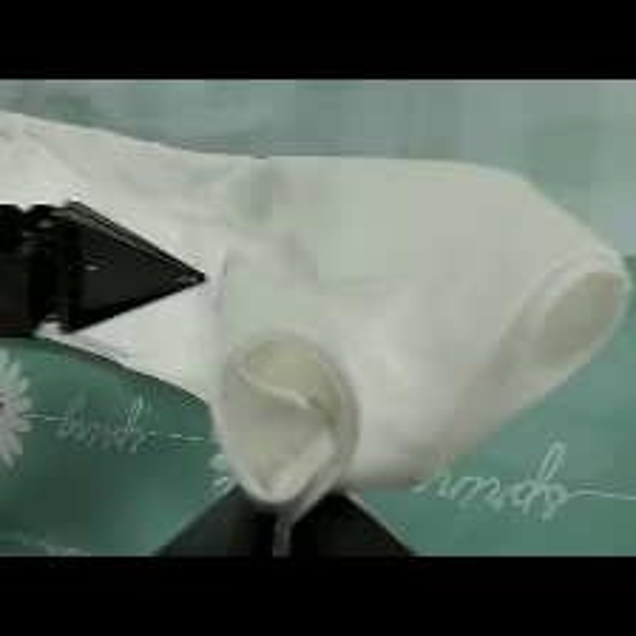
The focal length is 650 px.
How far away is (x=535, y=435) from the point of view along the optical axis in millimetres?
378

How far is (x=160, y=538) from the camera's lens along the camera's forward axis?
46.9 cm

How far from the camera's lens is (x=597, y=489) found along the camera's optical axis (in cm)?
36.0

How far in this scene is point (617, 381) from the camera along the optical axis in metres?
0.358

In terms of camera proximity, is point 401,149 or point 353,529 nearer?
point 353,529

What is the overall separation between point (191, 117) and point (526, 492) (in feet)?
1.185

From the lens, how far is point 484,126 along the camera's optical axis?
397 millimetres

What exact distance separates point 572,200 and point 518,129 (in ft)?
0.178

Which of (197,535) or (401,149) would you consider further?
(401,149)

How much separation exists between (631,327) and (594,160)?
9.7 cm

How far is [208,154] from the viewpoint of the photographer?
495 mm

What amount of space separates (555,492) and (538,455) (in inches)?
0.87

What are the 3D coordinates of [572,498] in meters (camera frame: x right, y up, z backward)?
(0.166, -0.082, -0.367)

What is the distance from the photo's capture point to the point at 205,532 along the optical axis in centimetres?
14.2

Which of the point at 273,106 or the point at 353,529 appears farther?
the point at 273,106

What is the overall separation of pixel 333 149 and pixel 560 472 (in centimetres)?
25.2

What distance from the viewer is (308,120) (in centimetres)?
45.5

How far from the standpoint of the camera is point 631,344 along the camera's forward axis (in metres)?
0.356

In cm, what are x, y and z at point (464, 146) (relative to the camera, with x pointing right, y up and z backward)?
(11.6, 12.8, -40.1)

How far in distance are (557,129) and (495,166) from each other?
38mm

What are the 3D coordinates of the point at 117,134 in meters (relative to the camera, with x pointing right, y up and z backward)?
(-0.131, 0.181, -0.540)
